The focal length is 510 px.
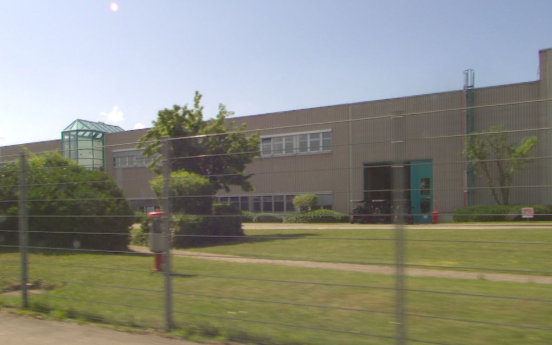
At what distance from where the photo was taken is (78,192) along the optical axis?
12526mm

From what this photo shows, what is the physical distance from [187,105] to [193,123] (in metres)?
0.88

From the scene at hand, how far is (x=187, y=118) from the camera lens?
64.8ft

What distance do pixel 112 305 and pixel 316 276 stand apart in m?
3.39

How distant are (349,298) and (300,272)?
9.65 ft

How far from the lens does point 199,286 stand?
25.6 feet

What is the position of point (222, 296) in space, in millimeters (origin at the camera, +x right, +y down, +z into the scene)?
(-765, 1670, 7018)

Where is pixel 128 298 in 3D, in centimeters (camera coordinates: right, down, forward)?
(-221, 181, 739)

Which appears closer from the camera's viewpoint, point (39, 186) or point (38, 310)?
point (38, 310)

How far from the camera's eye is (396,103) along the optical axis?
4486 cm

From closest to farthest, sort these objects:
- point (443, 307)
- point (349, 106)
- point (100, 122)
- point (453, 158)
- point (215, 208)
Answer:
point (443, 307), point (215, 208), point (453, 158), point (349, 106), point (100, 122)

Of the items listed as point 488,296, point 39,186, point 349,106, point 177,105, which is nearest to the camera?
point 488,296

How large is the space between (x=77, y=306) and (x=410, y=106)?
40635 mm

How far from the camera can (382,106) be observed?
149 feet

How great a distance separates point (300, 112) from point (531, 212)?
2162cm

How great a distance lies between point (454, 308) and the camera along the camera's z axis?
5.82 meters

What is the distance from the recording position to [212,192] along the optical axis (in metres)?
18.2

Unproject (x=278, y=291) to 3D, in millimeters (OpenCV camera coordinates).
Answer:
(23, 1595, 7040)

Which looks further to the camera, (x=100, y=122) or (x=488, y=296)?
(x=100, y=122)

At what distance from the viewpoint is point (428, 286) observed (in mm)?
7118

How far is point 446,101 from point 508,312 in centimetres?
3962

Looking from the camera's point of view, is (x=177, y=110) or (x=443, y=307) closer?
(x=443, y=307)

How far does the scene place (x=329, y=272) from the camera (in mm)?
9363
